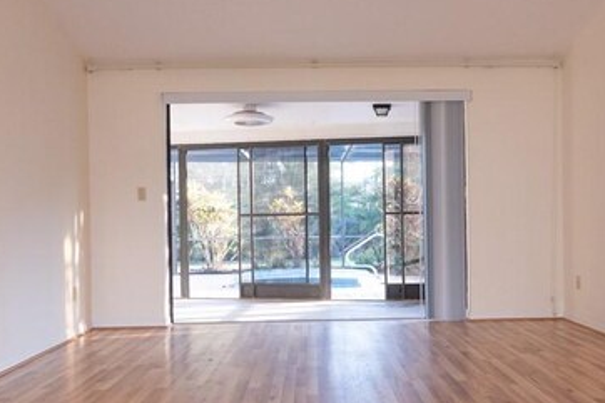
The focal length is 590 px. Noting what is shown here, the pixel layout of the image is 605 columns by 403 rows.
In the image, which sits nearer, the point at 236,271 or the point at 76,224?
the point at 76,224

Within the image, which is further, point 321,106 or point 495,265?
point 321,106

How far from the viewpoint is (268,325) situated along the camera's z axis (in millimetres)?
5385

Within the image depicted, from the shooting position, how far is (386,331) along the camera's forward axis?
4872 mm

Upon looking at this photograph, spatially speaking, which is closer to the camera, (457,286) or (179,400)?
(179,400)

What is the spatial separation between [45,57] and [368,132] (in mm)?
4500

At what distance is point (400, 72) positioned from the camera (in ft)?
17.1

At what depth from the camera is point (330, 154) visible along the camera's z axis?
826 centimetres

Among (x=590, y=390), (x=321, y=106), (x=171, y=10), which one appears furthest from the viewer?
(x=321, y=106)

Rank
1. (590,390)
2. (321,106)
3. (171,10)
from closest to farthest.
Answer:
(590,390)
(171,10)
(321,106)

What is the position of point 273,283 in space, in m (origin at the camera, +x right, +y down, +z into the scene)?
(-0.40, 1.17, 8.42)

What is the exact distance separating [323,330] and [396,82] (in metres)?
2.24

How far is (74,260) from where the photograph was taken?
4923mm

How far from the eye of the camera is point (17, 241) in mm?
4029

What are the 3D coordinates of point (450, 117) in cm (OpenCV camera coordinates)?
(134, -75, 533)

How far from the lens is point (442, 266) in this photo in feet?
17.5

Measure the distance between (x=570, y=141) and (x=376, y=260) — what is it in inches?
145

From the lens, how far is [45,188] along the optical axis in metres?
4.47

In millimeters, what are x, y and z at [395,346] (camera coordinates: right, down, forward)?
(681, 1064, 4268)

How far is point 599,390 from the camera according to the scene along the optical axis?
3.00 m

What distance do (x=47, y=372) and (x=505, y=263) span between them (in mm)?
3725

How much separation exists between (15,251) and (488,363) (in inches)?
124

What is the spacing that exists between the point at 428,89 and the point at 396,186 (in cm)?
299
